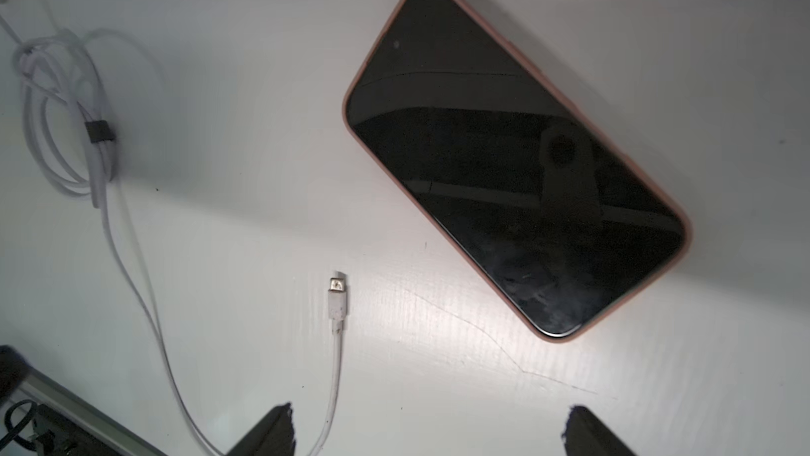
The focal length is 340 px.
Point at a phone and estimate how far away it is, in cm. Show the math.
Position in the image: (559, 221)
Edges: (375, 43), (631, 294)
Span in pixels = √((631 − 375)² + (294 − 43)²) = 359 px
Real span ≈ 15.1 cm
Distance from the camera = focal length × real span ÷ span in pixels = 340 × 15.1 ÷ 359 = 14.3 cm
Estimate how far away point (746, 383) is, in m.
0.13
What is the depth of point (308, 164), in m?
0.20
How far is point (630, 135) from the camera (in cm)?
13.2
